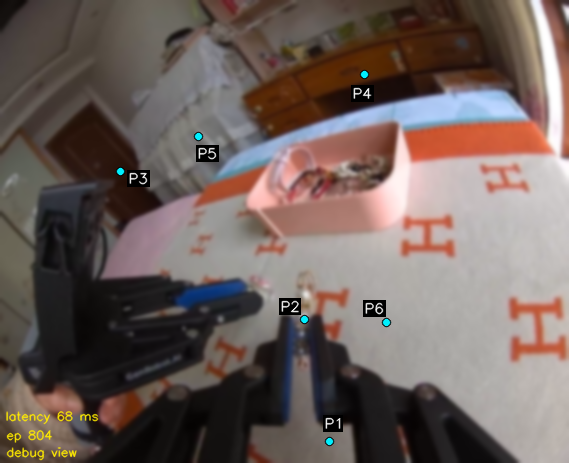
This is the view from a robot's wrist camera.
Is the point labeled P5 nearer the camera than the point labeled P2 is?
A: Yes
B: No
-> B
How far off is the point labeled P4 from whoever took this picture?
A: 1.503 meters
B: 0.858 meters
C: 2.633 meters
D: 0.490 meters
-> B
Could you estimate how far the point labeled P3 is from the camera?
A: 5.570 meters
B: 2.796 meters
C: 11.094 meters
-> B
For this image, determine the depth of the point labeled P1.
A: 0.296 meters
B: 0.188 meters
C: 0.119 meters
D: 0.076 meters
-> C
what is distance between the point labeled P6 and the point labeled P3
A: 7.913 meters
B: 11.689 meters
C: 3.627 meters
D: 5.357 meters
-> C
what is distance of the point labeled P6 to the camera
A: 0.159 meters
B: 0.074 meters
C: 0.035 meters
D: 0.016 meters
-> A
